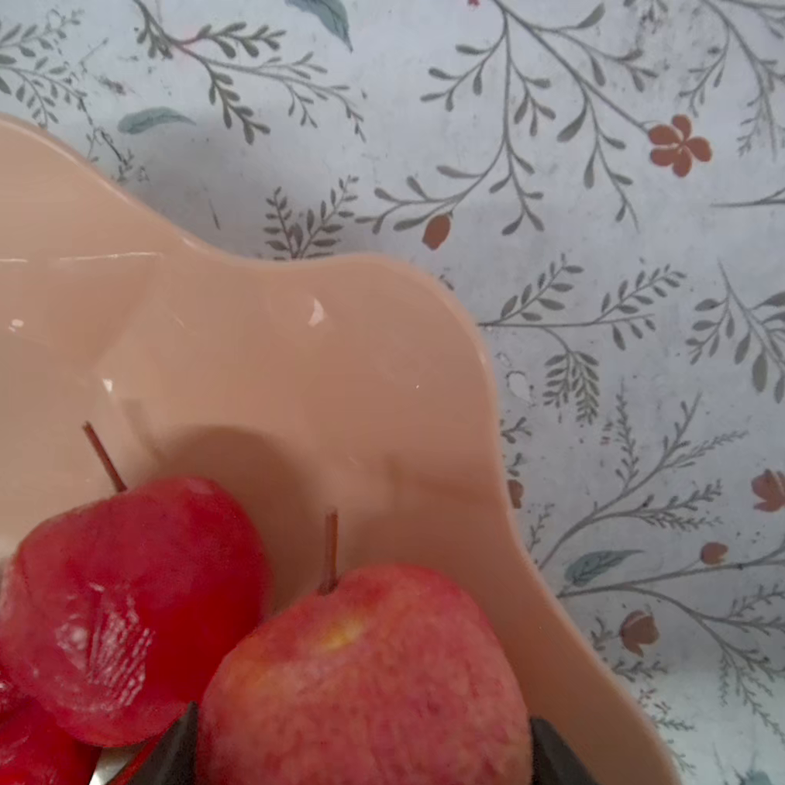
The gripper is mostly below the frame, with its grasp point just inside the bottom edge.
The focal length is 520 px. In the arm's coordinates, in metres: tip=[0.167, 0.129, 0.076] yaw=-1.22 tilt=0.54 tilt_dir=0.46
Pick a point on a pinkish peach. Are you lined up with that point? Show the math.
Pinkish peach: pixel (349, 659)
Going straight down, the gripper lands at: (366, 752)
Offset right in the image ≈ -0.002 m
Offset up in the image ≈ 0.019 m
Image right, in the arm's axes = (cos(yaw), sin(yaw)) = (cos(-1.22), sin(-1.22)) = (0.344, -0.939)
Image up, in the arm's axes = (-sin(yaw), cos(yaw)) = (0.939, 0.344)
Move = offset right * image right + offset up * image up = -0.002 * (0.344, -0.939) + 0.019 * (0.939, 0.344) = (0.017, 0.008) m
New position = tip + move = (0.167, 0.129) + (0.017, 0.008) = (0.184, 0.137) m
Distance to move = sqrt(0.017^2 + 0.008^2) = 0.019 m
Lined up (within 0.02 m)? 0.019 < 0.02, so yes
